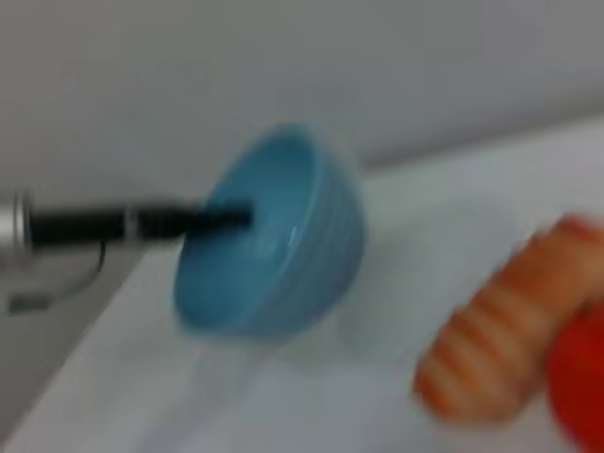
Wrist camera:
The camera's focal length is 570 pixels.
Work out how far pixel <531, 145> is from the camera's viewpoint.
0.460m

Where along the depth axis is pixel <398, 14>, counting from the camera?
0.427m

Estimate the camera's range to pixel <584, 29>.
0.388m

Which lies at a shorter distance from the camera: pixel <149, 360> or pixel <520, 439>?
pixel <520, 439>

